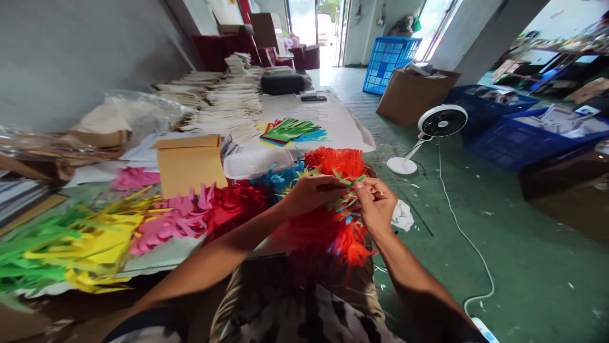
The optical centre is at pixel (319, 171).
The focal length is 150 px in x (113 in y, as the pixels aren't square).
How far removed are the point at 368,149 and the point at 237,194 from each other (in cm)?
48.7

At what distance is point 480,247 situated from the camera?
110.7 cm

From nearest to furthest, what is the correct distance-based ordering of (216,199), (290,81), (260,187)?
1. (216,199)
2. (260,187)
3. (290,81)

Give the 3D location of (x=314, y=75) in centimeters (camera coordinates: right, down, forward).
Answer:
(-5.9, -141.9, 165.5)

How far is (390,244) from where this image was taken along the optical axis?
259mm

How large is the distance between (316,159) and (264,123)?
1.305ft

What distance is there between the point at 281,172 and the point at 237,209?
0.553 ft

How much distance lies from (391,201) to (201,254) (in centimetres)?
31.4

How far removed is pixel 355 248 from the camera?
0.32 metres

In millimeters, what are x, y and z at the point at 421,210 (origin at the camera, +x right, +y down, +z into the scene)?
(883, 438, 1299)

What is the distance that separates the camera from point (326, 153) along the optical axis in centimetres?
53.5

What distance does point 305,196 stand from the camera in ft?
0.85

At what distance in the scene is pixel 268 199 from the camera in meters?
0.40

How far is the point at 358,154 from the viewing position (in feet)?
1.81

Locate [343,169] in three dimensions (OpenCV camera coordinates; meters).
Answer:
(0.075, -0.012, 0.480)

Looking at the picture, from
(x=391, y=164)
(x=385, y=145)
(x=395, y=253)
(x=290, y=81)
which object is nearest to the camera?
(x=395, y=253)

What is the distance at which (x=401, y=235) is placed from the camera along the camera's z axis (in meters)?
1.08

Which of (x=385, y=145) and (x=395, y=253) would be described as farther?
(x=385, y=145)

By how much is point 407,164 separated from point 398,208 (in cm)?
142.4

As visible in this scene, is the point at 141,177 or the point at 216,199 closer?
the point at 216,199

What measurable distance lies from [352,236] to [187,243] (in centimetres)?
38.7

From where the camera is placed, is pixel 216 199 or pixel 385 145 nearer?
pixel 216 199

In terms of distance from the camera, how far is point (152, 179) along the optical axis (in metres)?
0.48
